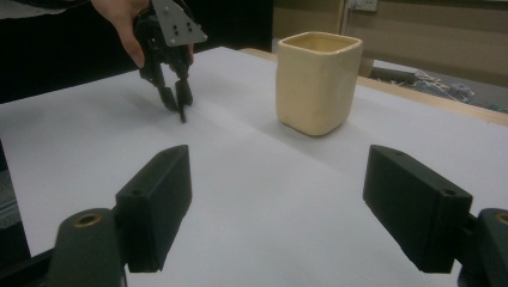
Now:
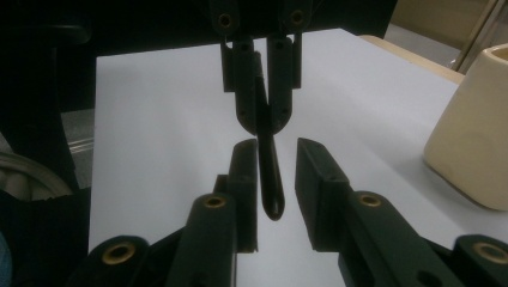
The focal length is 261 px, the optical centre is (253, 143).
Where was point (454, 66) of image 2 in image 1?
hidden
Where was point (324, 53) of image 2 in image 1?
[210, 67]
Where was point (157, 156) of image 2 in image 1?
[76, 165]
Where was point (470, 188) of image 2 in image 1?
[302, 127]
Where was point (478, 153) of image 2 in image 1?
[297, 103]
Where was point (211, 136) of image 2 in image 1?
[121, 142]
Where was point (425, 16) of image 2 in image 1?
[301, 27]
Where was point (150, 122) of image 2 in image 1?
[65, 144]
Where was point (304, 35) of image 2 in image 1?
[196, 55]
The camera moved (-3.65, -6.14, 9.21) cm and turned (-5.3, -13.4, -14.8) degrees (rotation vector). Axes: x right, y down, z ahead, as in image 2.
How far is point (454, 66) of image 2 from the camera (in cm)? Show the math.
Same point in image 1: hidden, so can't triangulate
Depth by eye ≈ 124.0 cm
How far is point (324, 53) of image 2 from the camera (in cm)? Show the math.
Same point in image 1: (210, 67)
Lens distortion: small
With the camera's turn undone = (210, 67) rotated by (5.3, 13.4, 14.8) degrees = (295, 40)
Parallax in x = 295 - 324 = -29 px
Pixels from centre = 295 - 253 = 42 px
Depth = (focal length * move right - pixels from centre * move ahead) / parallax = (261 * (-3.65) - 42 * 9.21) / (-29) = (-952.65 - 386.82) / (-29) = -1339.47 / (-29) = 46.2 cm
